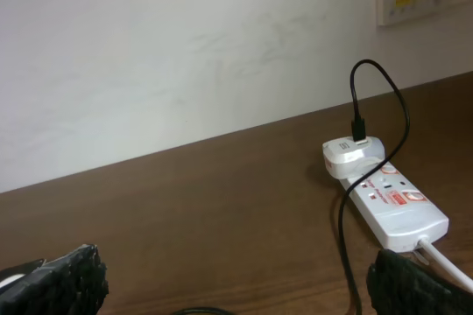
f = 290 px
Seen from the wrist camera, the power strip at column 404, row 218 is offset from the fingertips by 16.2 centimeters right.
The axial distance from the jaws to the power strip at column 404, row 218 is 15.8 centimeters.
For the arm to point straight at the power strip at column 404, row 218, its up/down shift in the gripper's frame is 10.0 centimeters down.
